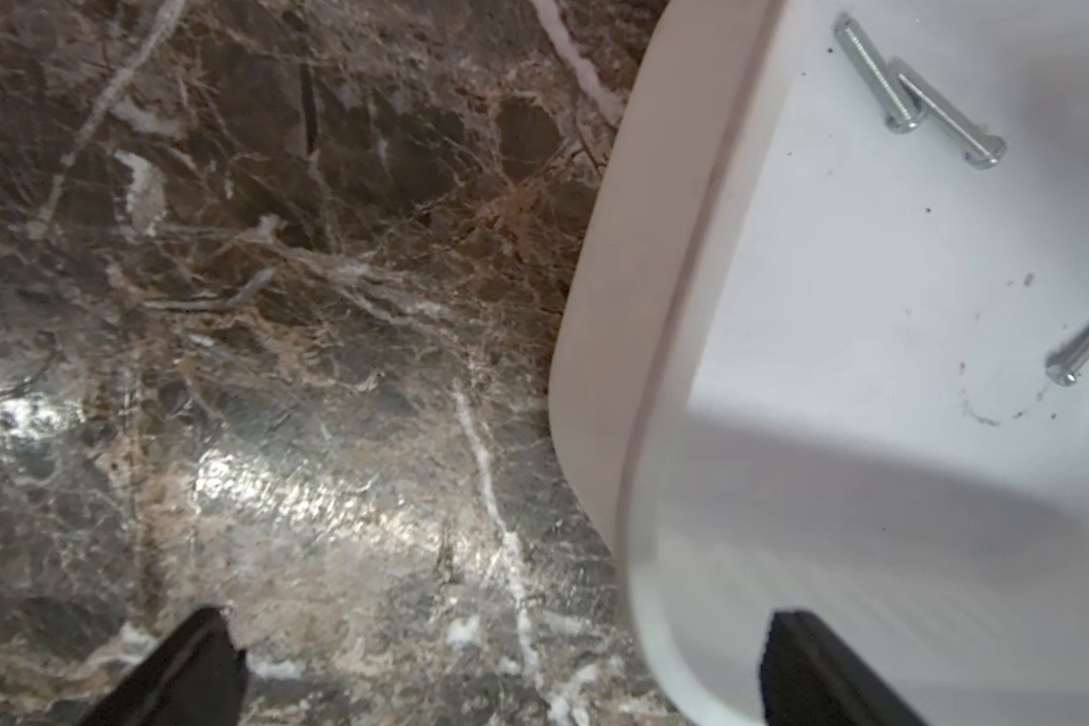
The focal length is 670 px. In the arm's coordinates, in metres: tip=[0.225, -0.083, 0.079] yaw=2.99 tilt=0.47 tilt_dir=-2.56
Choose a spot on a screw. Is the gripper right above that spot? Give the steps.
Screw: at (1084, 345)
Where the gripper would land: (399, 449)
Gap right in the picture ~ 0.230 m
Gap up in the picture ~ 0.005 m
Picture right, in the arm's axes = (cos(yaw), sin(yaw)) = (cos(2.99), sin(2.99)) = (-0.989, 0.151)
Picture up, in the arm's axes = (-sin(yaw), cos(yaw)) = (-0.151, -0.989)
Move = gap right * picture right + gap up * picture up = 0.230 * (-0.989, 0.151) + 0.005 * (-0.151, -0.989) = (-0.228, 0.030) m
New position = tip + move = (0.225, -0.083) + (-0.228, 0.030) = (-0.003, -0.053) m
Distance to move = sqrt((-0.228)**2 + 0.030**2) = 0.230 m
Lined up (within 0.02 m)? 0.230 >= 0.02, so no
